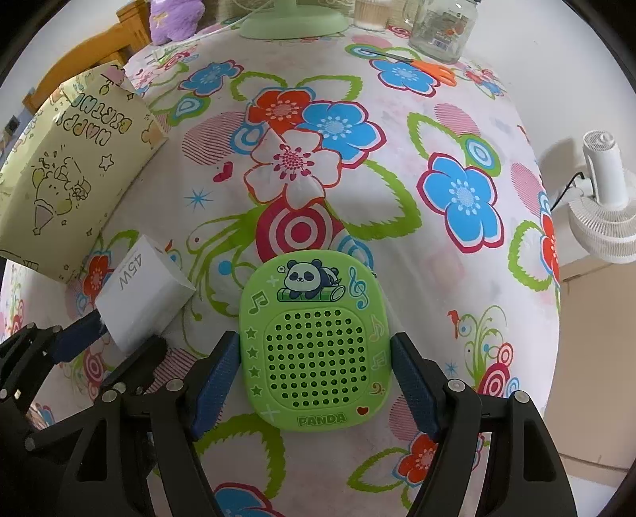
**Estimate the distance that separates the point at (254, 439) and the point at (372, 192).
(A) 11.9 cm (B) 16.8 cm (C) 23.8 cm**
(B)

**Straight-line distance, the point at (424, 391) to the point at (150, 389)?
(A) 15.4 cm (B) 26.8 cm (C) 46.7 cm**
(A)

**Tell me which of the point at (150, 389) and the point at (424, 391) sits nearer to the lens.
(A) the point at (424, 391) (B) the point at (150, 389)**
(A)

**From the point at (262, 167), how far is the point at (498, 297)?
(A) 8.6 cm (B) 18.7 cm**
(B)

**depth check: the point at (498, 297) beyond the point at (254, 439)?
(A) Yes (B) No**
(A)

